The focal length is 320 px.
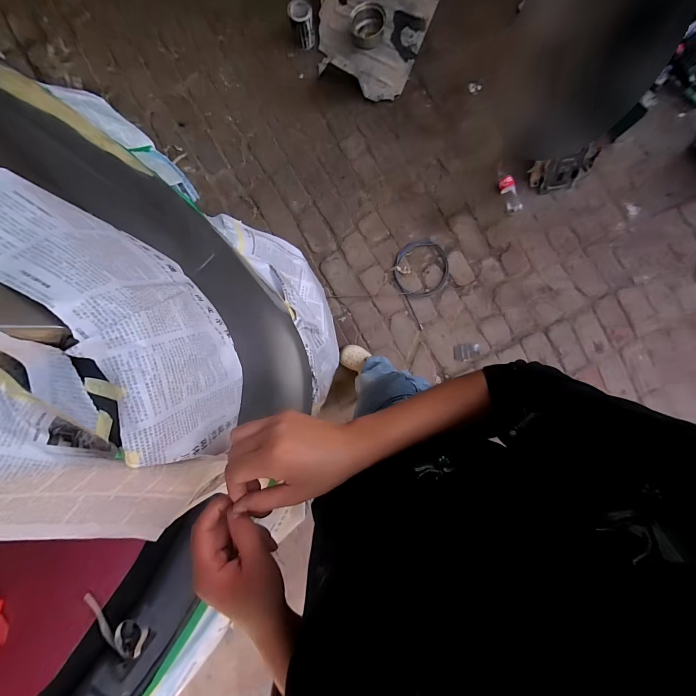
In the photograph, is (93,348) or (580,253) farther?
(580,253)

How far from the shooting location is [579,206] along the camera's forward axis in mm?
1418

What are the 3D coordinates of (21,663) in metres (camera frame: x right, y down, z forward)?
(-0.797, 0.770, 0.770)

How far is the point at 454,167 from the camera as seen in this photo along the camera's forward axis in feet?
4.704

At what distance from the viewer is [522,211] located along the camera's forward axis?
1.412 meters

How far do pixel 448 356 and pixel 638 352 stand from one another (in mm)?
850

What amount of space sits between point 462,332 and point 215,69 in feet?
5.459

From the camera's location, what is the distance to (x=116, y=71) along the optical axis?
1.488 m

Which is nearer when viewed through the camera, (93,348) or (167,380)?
(93,348)

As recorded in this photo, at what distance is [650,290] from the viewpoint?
140.7 cm

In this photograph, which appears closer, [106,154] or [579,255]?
[106,154]

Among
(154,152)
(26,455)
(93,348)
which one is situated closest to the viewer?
(93,348)

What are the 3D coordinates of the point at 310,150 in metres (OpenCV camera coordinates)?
(-0.173, -0.910, 1.456)

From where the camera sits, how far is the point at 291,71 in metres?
1.457

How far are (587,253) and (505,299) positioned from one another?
42.0 cm

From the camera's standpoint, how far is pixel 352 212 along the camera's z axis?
1.450 metres

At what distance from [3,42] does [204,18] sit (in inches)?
38.39

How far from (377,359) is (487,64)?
2.086 meters

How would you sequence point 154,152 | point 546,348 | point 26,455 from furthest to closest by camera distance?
point 546,348 → point 154,152 → point 26,455

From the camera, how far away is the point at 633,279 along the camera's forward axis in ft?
4.614

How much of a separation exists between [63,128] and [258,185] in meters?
1.065

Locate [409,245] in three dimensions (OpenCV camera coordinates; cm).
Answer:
(28.0, -46.9, 144.3)

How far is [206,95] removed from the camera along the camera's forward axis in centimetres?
147.0
